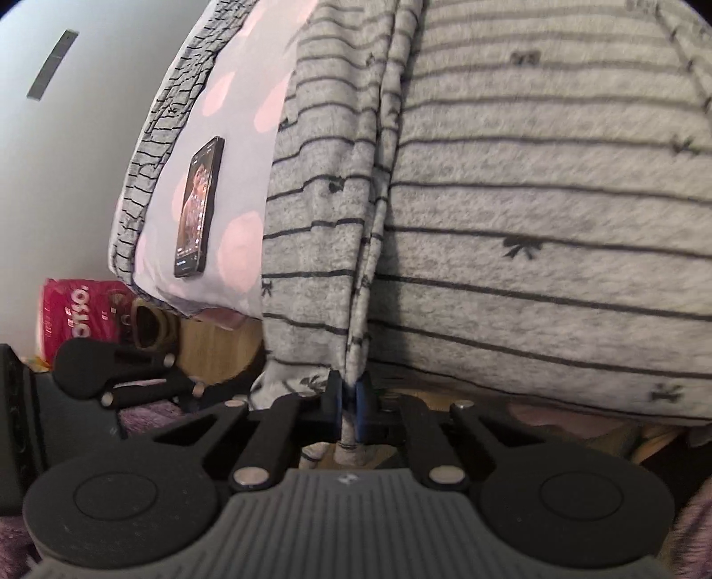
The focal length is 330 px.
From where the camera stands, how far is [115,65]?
1.04m

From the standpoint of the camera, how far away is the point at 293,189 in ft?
0.60

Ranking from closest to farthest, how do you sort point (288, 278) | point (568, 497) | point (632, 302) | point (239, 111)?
1. point (568, 497)
2. point (632, 302)
3. point (288, 278)
4. point (239, 111)

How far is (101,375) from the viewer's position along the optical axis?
0.498 ft

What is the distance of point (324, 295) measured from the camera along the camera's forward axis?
151mm

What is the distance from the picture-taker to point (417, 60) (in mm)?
174

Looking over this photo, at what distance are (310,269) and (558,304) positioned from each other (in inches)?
4.52

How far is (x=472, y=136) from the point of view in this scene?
15.0 cm

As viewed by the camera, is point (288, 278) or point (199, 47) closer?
point (288, 278)

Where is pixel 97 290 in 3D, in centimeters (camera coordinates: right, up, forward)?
(-101.7, 4.4, 106.8)

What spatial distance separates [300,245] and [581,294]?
0.445 feet

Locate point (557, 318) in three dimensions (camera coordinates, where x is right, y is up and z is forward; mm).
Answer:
(88, -7, 122)

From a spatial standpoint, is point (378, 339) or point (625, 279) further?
point (378, 339)

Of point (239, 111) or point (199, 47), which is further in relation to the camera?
point (199, 47)

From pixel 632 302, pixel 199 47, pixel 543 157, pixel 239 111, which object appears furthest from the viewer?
pixel 199 47

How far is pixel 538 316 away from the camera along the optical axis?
5.01 inches

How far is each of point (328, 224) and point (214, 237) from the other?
7.30 inches

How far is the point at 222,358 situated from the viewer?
117.9 centimetres

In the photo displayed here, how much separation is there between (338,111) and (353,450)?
17.3 cm

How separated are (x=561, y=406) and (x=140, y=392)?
8.85 inches

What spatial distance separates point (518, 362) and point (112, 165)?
172.1 cm

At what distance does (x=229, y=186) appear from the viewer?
0.29 metres

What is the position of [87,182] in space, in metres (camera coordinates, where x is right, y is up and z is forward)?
(-1.199, 0.540, 1.105)
